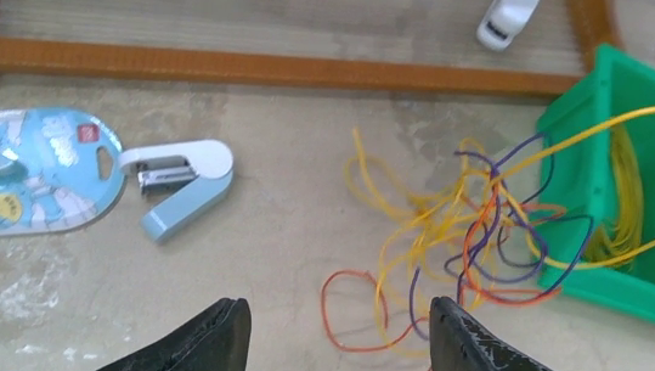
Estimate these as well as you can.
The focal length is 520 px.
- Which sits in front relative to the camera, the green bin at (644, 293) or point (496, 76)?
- the green bin at (644, 293)
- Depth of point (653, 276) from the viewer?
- It's roughly 39.2 cm from the lens.
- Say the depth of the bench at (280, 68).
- Depth: 36.9 cm.
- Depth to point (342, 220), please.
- 36.4 cm or so.
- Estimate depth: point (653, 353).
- Looks like 38.9 cm.
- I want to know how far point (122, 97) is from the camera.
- Roughly 35.7 cm.
